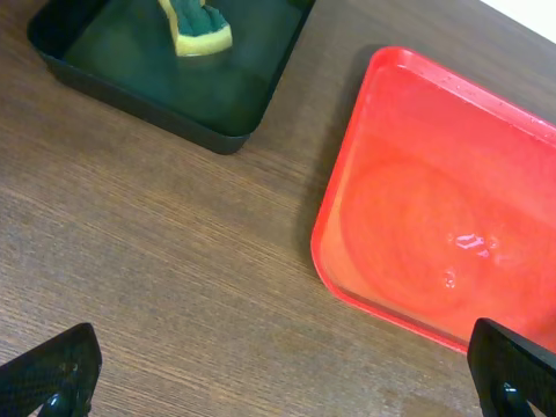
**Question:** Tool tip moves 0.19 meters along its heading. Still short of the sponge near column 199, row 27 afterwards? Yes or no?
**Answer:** yes

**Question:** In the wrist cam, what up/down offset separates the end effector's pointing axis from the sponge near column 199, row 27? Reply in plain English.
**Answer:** Should be 0.071 meters up.

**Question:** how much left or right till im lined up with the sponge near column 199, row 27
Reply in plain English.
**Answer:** Maybe 0.079 meters to the left.

